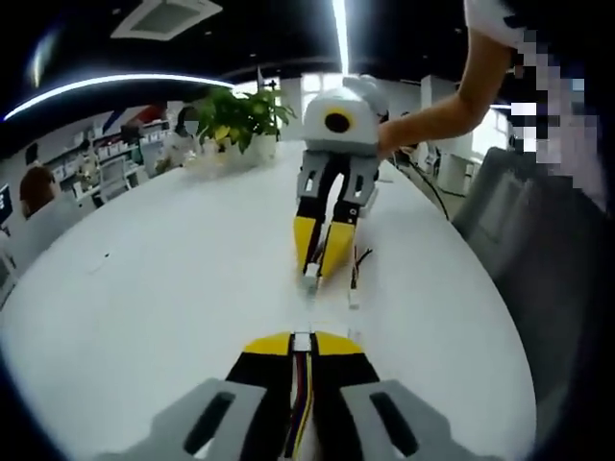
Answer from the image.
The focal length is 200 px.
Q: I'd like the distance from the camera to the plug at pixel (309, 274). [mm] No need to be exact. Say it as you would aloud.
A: one hundred sixty-nine millimetres
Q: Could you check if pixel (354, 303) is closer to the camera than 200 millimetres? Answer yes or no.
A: yes
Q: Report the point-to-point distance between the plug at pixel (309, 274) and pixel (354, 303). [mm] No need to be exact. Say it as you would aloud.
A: forty-nine millimetres
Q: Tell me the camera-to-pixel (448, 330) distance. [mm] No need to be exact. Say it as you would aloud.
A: one hundred thirty-two millimetres
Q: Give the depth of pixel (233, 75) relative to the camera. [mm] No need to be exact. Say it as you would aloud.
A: three thousand eight hundred fifteen millimetres
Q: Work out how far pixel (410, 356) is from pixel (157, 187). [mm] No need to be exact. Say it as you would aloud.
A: eight hundred seventy-nine millimetres
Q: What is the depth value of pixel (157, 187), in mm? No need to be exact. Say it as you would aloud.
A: six hundred twenty-three millimetres
